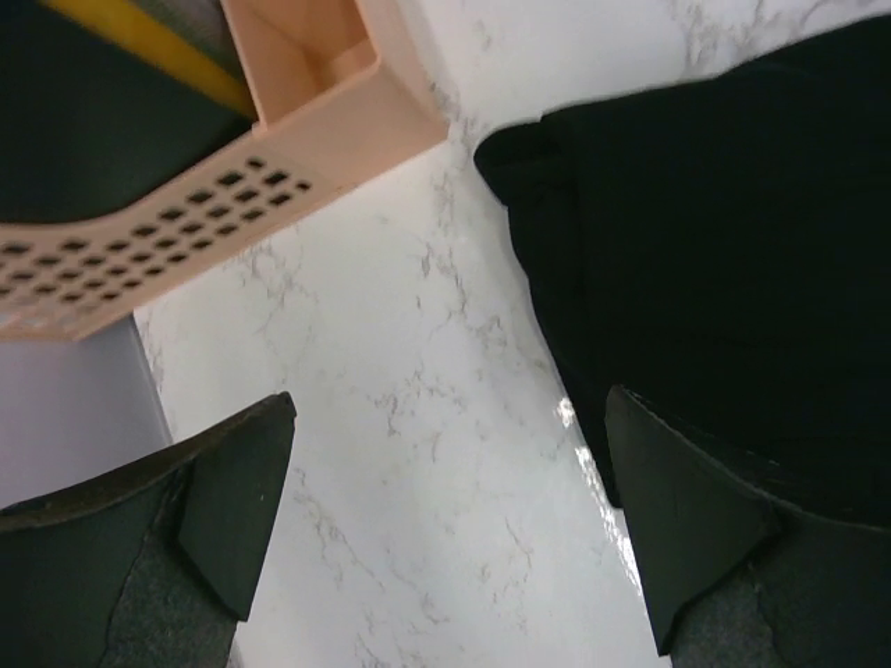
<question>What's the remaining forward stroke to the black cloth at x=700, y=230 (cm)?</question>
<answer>roughly 10.4 cm</answer>
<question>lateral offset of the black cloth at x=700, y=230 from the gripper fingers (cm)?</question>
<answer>right 10.9 cm</answer>
